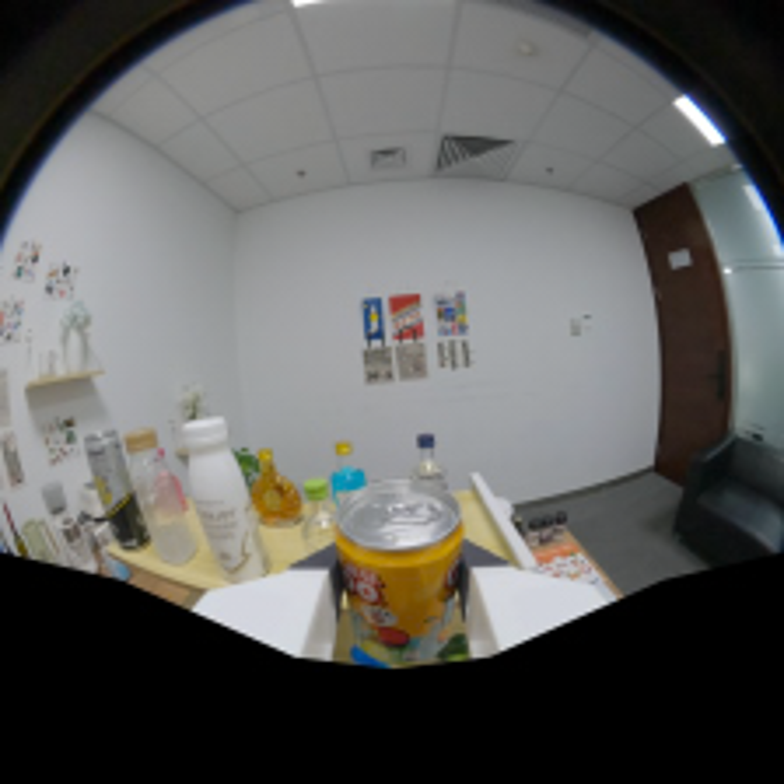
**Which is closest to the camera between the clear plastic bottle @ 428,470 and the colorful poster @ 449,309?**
The clear plastic bottle.

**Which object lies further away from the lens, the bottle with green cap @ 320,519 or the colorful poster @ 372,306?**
The colorful poster.

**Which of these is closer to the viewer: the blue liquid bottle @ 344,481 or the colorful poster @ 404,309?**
The blue liquid bottle.

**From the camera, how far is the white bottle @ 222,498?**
Roughly 20.4 centimeters.

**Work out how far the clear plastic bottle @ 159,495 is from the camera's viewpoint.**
Roughly 21.7 centimeters.

